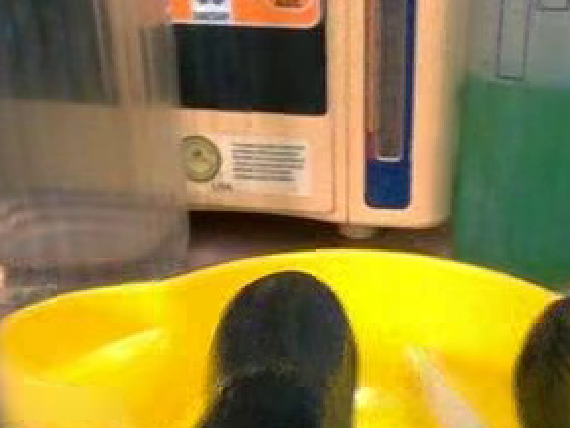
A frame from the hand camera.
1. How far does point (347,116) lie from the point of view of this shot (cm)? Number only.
31.8
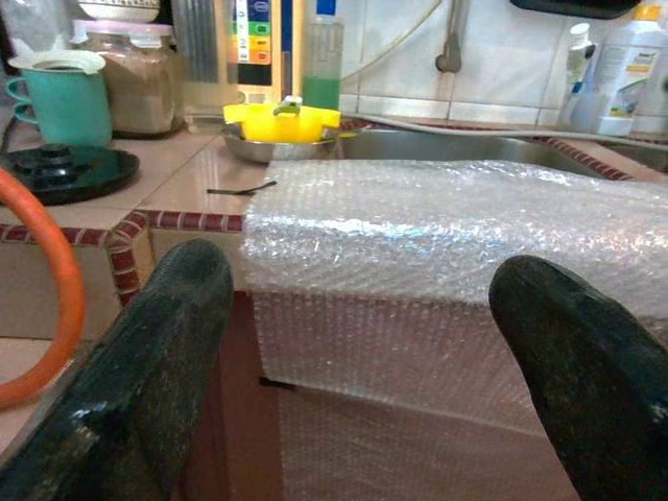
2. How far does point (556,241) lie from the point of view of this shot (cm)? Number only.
36.5
